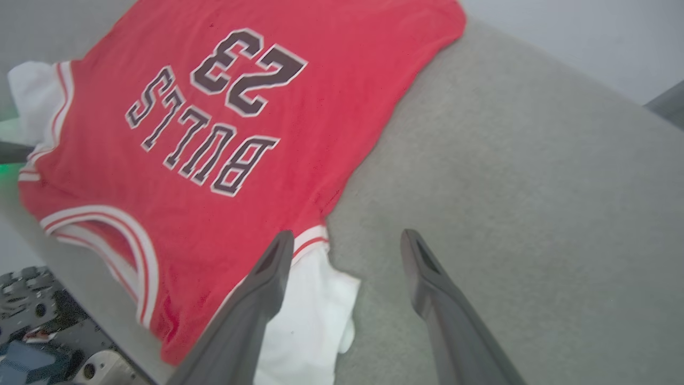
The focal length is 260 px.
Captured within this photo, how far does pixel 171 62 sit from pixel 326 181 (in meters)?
0.22

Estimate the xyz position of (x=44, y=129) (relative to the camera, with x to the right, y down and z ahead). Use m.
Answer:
(-0.336, -0.069, 0.284)

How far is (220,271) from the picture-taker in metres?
0.22

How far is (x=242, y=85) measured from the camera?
10.40 inches

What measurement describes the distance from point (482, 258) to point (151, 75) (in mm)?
379

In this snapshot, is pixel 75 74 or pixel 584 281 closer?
pixel 584 281

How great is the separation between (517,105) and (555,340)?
223mm

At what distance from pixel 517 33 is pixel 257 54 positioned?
0.29 meters

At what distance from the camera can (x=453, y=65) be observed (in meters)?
0.29

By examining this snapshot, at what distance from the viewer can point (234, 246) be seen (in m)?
0.23

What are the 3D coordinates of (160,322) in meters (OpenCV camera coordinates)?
(-0.154, 0.113, 0.221)

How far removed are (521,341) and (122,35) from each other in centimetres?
52.1

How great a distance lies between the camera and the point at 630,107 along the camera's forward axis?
27.1cm

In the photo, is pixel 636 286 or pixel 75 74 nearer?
pixel 636 286

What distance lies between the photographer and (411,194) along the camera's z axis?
24.7 centimetres

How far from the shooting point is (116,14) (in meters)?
0.33

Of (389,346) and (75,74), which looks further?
(75,74)

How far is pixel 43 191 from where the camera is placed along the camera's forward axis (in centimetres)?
25.9

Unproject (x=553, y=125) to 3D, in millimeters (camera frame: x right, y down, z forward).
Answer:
(217, -66, 265)

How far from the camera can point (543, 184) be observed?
24.8 centimetres
